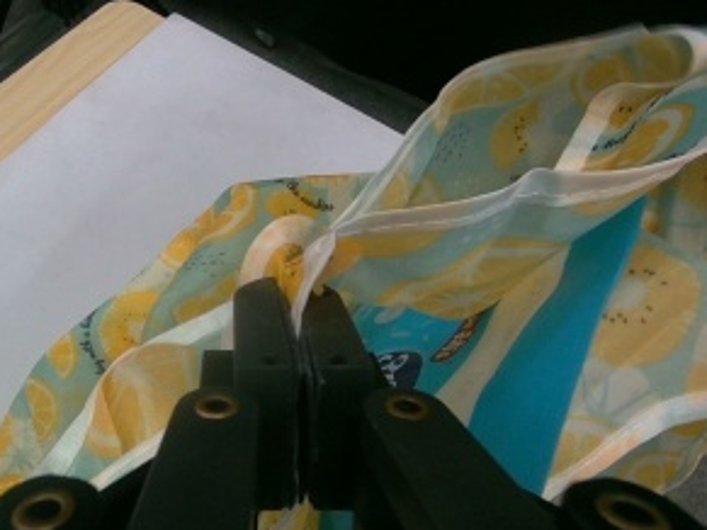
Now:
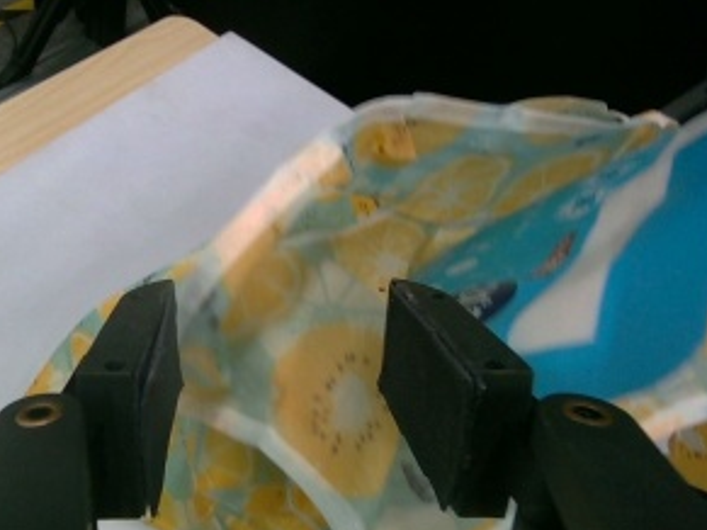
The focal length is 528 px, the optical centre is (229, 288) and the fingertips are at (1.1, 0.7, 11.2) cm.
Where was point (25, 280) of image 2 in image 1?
out of view
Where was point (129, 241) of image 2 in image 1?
[86, 265]
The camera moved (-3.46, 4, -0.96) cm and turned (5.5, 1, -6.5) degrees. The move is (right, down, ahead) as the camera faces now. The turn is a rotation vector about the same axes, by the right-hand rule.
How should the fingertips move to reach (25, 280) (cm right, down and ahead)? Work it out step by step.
Same point in image 1: out of view, so can't triangulate
Depth by eye ~ 33.3 cm
Right of the camera = (x - centre x) * depth / focal length = (25 - 229) * 33.3 / 528 = -12.9 cm
Down from the camera = (y - centre y) * depth / focal length = (280 - 288) * 33.3 / 528 = -0.5 cm
Offset = (right, down, depth) - fingertips = (-12.9, -0.5, 33.3) - (1.1, 0.7, 11.2) = (-14.0, -1.2, 22.1) cm
Between the fingers? no
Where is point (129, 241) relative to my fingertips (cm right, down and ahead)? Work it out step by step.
Same point in image 1: (86, 265)
Lens distortion: small
Without the rotation = (86, 265) rotated by (-5.5, -1, 6.5) degrees = (77, 299)
Shift in y = 299 - 241 = 58 px
Pixels from centre = 299 - 288 = 11 px
Depth = (focal length * move down - pixels from centre * move ahead) / shift = (528 * 4 - 11 * (-0.96)) / 58 = (2112 - (-10.56)) / 58 = 2122.56 / 58 = 36.6 cm
Right of the camera = (x - centre x) * depth / focal length = (129 - 229) * 36.6 / 528 = -6.9 cm
Down from the camera = (y - centre y) * depth / focal length = (241 - 288) * 36.6 / 528 = -3.3 cm
Offset = (right, down, depth) - fingertips = (-6.9, -3.3, 36.6) - (1.1, 0.7, 11.2) = (-8.0, -4.0, 25.4) cm
Between the fingers? no
